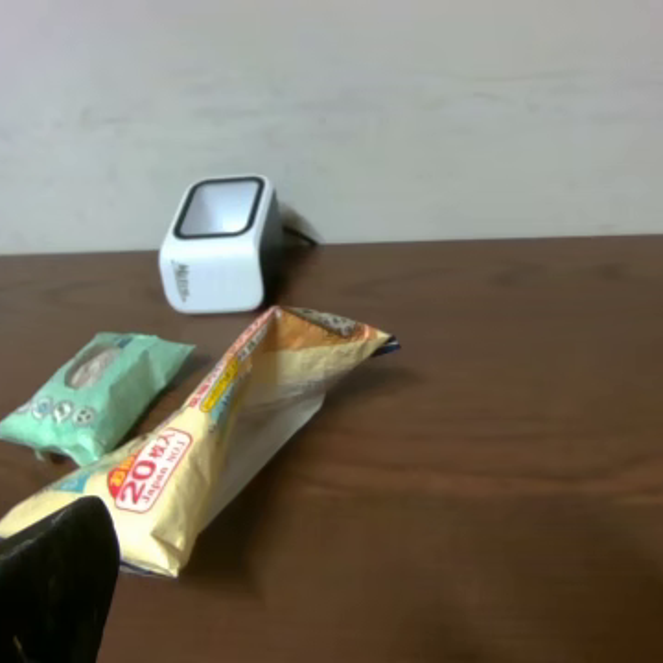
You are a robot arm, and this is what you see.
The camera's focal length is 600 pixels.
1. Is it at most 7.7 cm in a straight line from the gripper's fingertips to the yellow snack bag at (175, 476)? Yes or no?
no
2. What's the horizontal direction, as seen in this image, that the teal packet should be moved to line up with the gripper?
right
